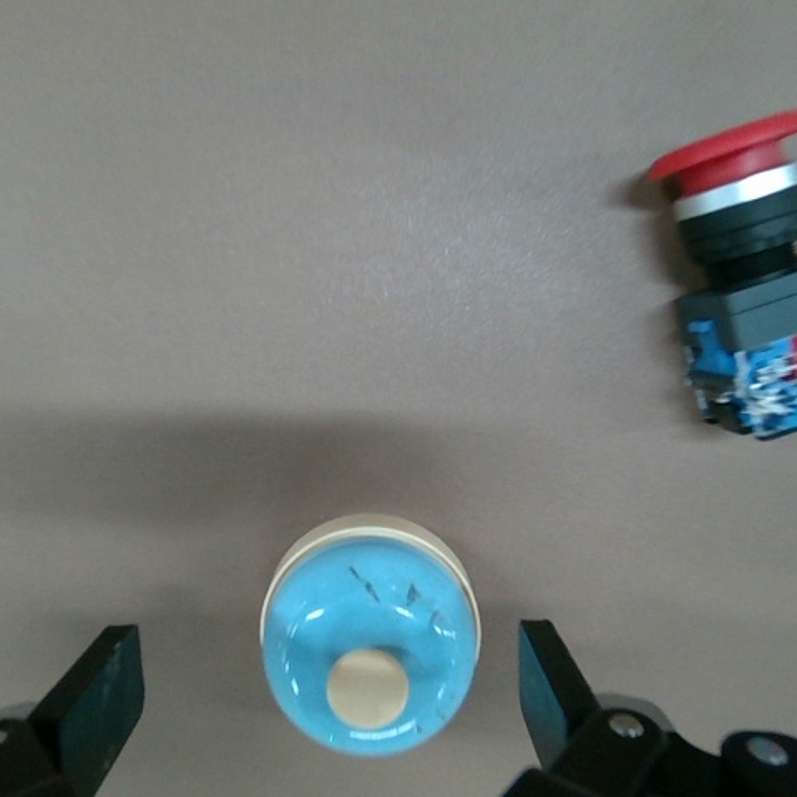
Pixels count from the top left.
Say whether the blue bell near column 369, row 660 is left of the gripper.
No
